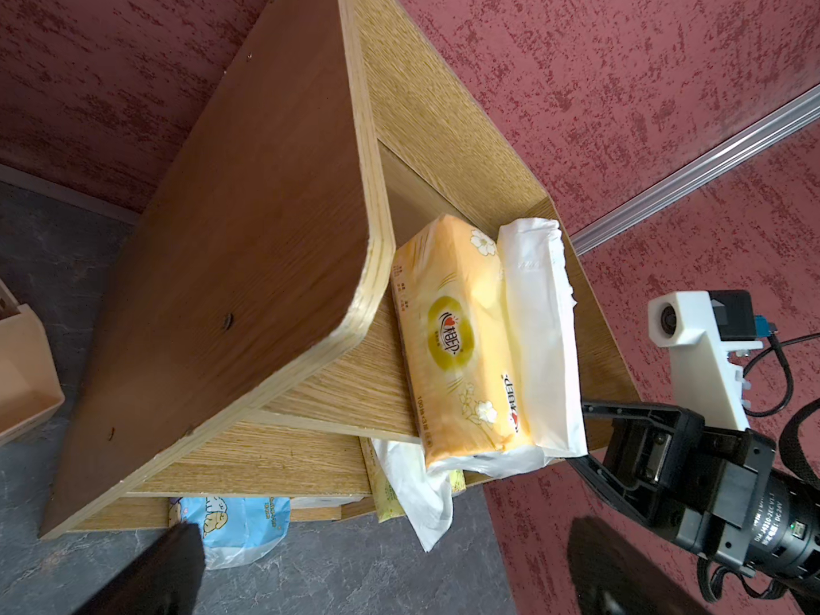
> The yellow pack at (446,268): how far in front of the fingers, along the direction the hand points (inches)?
About 5.6 in along the axis.
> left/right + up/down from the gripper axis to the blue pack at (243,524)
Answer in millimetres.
Move the gripper 140 mm left and 248 mm down.
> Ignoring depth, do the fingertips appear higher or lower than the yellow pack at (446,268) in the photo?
The fingertips are lower in the photo.
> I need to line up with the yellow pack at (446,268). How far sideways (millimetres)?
About 33 mm right.
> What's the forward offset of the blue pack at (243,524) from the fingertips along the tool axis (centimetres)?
18.9 cm along the approach axis.
